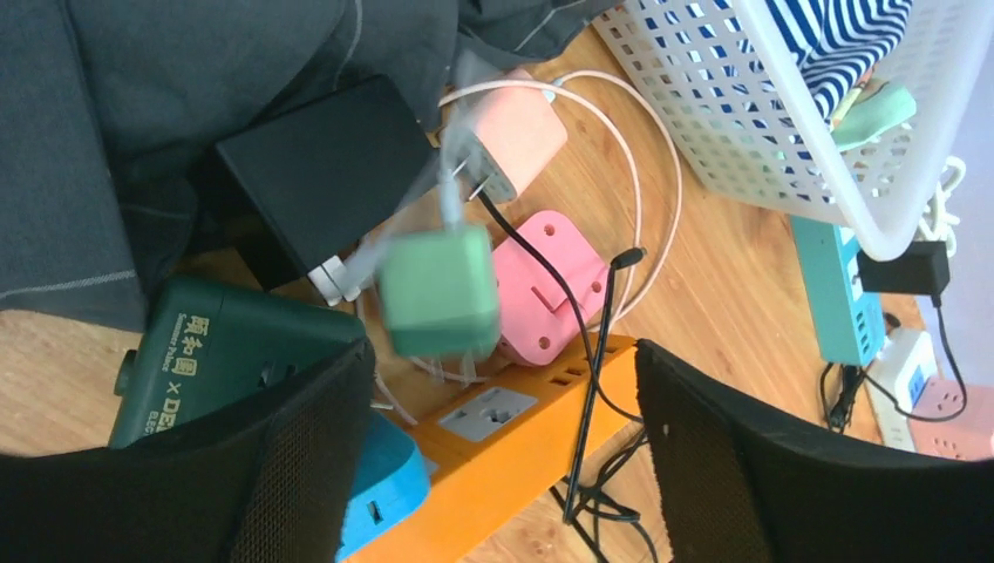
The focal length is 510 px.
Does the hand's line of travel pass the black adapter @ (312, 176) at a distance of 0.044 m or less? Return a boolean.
false
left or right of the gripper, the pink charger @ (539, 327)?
right
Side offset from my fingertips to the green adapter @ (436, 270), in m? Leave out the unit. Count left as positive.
+0.025
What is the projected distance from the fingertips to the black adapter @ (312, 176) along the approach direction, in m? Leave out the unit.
0.041
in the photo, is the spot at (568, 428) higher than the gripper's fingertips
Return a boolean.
false
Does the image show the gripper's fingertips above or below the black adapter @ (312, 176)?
below
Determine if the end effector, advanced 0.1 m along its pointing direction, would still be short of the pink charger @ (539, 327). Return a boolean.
false
